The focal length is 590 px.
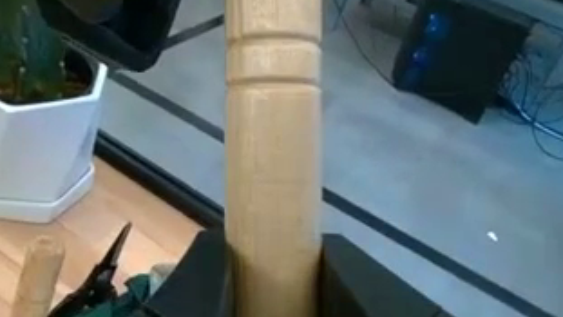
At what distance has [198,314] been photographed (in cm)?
7.2

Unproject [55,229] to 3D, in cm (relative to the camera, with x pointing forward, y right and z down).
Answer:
(52.6, -21.0, 6.5)

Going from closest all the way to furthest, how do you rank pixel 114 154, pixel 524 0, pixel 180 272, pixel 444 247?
1. pixel 180 272
2. pixel 114 154
3. pixel 444 247
4. pixel 524 0

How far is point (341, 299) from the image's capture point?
8.5 cm

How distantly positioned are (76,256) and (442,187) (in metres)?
2.011

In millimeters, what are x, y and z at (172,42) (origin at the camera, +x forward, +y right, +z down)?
(2710, -510, -541)

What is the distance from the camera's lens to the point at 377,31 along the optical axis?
11.286 ft

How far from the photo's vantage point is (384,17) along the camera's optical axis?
3583 mm

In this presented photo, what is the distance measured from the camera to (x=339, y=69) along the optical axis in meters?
2.928

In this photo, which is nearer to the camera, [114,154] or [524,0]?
[114,154]

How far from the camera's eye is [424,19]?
9.120ft

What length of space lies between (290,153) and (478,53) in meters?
2.843

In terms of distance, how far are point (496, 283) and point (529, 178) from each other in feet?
2.460

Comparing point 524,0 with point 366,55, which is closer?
point 524,0

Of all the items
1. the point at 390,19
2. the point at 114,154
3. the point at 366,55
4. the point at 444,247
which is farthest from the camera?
the point at 390,19

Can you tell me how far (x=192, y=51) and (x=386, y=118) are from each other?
930mm

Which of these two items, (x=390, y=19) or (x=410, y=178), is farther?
(x=390, y=19)

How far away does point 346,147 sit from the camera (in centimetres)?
239.3

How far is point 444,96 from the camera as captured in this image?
9.504 feet

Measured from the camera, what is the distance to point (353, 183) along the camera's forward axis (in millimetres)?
2213

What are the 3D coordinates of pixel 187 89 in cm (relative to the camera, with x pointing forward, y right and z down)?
(242.9, -39.6, -28.7)

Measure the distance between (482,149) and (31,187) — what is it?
2.432m

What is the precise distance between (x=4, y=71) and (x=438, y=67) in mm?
2600
